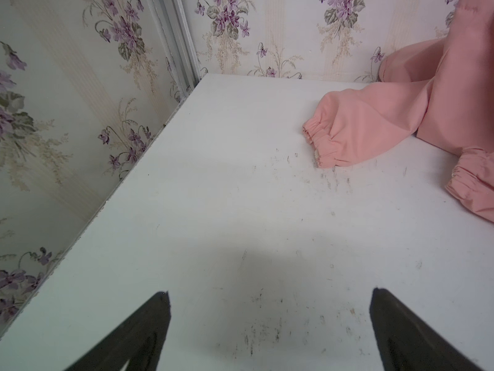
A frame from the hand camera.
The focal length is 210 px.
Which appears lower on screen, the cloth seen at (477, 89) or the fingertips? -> The fingertips.
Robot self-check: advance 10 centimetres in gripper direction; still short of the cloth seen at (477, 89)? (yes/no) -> Yes.
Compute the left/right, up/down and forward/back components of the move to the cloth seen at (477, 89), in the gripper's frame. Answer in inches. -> 9.7 right, then 2.7 up, then 7.9 forward
